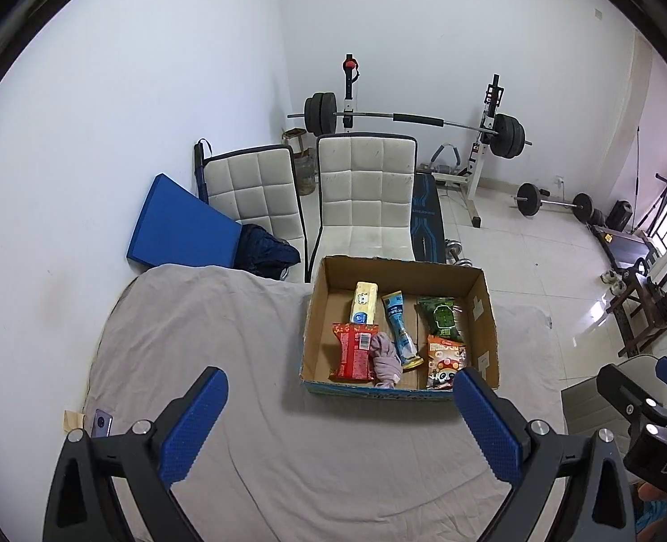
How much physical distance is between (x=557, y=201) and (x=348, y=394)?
2755mm

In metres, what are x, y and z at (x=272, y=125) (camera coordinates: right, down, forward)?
(-0.388, -0.930, 1.557)

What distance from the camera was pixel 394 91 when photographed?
1.615 metres

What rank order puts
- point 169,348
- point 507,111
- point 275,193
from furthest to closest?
point 507,111
point 275,193
point 169,348

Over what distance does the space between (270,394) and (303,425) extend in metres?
0.088

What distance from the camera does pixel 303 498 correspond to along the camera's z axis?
0.340 meters

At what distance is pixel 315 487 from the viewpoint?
355mm

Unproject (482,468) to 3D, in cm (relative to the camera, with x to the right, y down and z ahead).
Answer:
(27.0, 35.4, 34.7)

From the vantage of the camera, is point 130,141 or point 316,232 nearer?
point 130,141

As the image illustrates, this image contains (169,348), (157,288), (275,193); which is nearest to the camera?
(169,348)

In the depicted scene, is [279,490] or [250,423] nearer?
[279,490]

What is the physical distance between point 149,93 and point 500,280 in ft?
6.330

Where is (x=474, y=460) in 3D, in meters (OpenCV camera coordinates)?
(0.256, 0.339, 0.361)

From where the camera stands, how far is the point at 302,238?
1.182 meters

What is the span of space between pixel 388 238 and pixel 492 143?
1.174 metres

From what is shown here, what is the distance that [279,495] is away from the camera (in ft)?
1.121

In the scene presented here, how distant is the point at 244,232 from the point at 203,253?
225 mm

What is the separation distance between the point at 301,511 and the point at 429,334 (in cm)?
42.5

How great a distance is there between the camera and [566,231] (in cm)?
175.8

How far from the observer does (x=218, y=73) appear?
887mm

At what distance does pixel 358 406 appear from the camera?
451mm

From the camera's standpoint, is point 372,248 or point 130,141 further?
point 372,248

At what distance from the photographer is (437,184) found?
2.108 meters
